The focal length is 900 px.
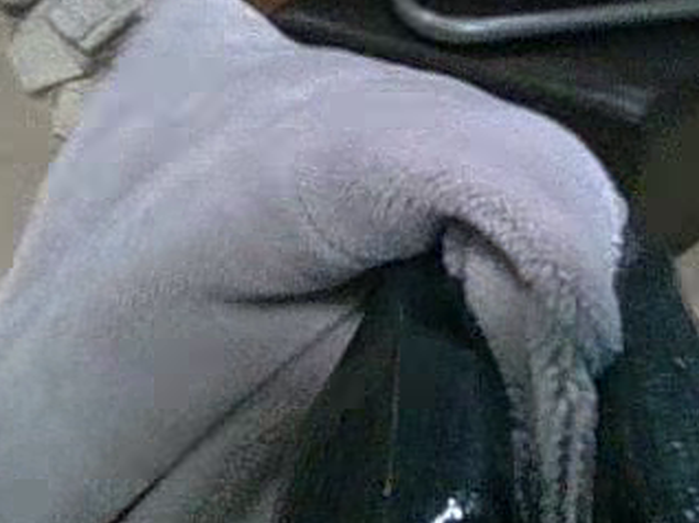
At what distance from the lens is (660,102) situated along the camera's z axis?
757mm

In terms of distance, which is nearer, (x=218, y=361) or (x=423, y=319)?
(x=423, y=319)

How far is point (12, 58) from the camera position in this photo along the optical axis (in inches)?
50.87

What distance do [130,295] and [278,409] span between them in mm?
19

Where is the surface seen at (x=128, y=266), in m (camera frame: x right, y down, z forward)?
(-0.022, 0.000, 0.095)

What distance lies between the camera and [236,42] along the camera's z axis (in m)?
0.159

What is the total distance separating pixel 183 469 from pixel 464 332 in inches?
1.62

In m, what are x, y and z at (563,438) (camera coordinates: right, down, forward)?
(0.015, 0.013, 0.065)

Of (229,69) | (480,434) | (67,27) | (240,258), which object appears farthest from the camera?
(67,27)

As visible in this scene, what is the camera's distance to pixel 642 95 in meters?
0.757

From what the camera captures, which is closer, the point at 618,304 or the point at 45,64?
the point at 618,304

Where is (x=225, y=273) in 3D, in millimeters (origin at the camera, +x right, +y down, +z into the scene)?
(-12, 1, 90)

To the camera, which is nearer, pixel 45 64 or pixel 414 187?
pixel 414 187

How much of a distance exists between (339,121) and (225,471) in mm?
37

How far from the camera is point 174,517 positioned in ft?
0.313

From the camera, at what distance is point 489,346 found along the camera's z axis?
67 mm

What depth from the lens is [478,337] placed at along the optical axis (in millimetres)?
67

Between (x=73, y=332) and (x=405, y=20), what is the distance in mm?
743

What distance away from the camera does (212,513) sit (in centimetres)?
9.5

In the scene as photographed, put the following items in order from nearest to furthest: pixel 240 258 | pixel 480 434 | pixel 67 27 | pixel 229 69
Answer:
pixel 480 434
pixel 240 258
pixel 229 69
pixel 67 27

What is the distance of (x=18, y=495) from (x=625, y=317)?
0.228 feet

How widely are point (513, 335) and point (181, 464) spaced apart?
0.044 m

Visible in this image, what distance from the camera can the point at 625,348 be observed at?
65mm
